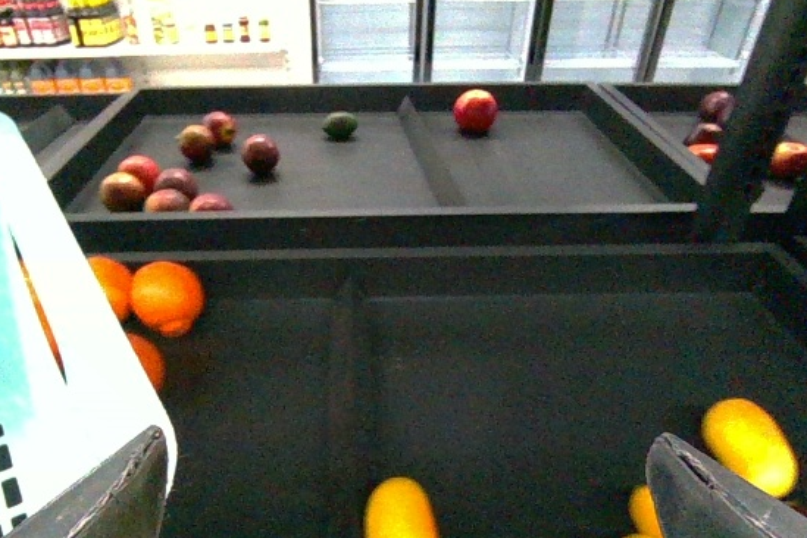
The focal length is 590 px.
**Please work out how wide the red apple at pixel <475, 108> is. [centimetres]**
8.7

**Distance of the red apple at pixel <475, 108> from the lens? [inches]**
44.9

